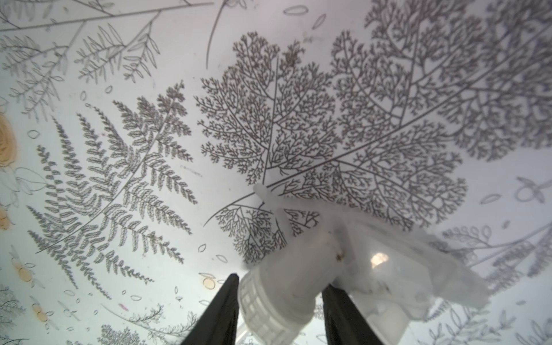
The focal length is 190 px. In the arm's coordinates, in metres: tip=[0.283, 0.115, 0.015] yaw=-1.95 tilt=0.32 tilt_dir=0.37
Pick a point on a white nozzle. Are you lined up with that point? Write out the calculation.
White nozzle: at (298, 269)
Going straight down, the gripper lands at: (279, 284)
Error right in the image ~ 0.009 m
Error up in the image ~ 0.020 m
Image right, in the arm's axes = (cos(yaw), sin(yaw)) = (cos(-1.95), sin(-1.95)) = (-0.370, -0.929)
Image up, in the arm's axes = (-sin(yaw), cos(yaw)) = (0.929, -0.370)
Move = error right * image right + error up * image up = 0.009 * (-0.370, -0.929) + 0.020 * (0.929, -0.370) = (0.015, -0.016) m
Goal = tip + move = (0.283, 0.115) + (0.015, -0.016) = (0.298, 0.099) m
Distance to move = sqrt(0.015**2 + (-0.016)**2) = 0.022 m
Lined up (within 0.02 m)? 0.022 >= 0.02, so no
